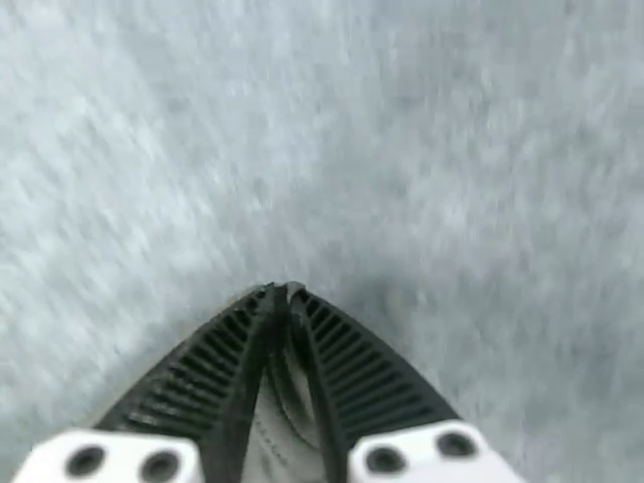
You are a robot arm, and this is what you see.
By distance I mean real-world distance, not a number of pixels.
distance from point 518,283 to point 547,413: 0.059m.
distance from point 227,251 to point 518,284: 0.123m.
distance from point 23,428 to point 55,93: 0.160m.
